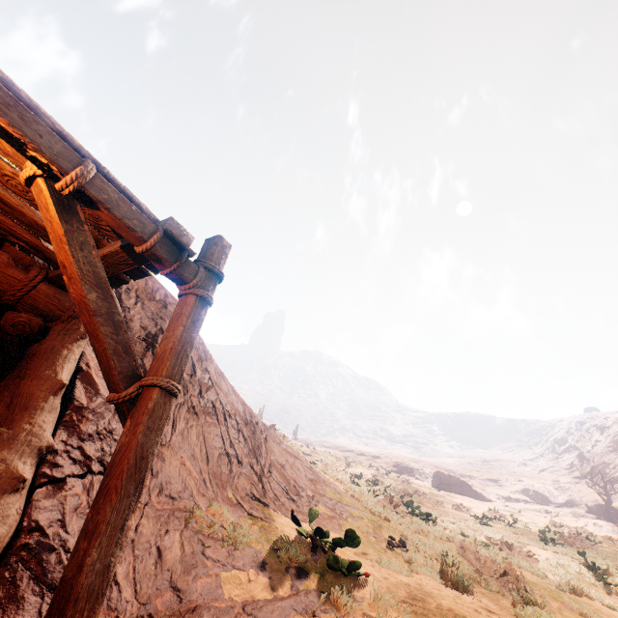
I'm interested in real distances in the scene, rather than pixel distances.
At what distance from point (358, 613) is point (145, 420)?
3.23m

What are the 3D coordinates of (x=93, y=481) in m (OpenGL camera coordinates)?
(-2.37, -1.89, -3.39)

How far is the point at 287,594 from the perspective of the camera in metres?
3.51

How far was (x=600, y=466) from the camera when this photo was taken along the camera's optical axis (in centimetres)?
5106

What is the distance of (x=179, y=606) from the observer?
3.08 m

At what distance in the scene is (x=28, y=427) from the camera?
298 centimetres

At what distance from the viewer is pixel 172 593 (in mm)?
3189

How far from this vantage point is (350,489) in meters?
8.87

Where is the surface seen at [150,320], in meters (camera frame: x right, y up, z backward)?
(-3.32, -0.23, -6.45)

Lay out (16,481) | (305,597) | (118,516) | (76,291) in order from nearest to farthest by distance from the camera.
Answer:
(118,516), (76,291), (16,481), (305,597)

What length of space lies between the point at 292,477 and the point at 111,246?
6.13m

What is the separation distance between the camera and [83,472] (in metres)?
3.33

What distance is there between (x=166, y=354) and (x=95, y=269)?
33.3 inches

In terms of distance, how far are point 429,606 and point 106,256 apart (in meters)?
5.34

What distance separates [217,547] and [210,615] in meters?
0.88

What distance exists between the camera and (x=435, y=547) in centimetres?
679

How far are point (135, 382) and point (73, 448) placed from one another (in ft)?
5.44

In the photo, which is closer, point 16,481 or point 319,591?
point 16,481

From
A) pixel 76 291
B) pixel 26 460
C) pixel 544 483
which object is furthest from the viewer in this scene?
pixel 544 483

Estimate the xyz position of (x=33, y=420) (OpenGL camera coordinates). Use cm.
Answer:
(-271, -110, -304)

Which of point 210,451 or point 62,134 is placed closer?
point 62,134

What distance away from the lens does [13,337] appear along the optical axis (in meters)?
4.48
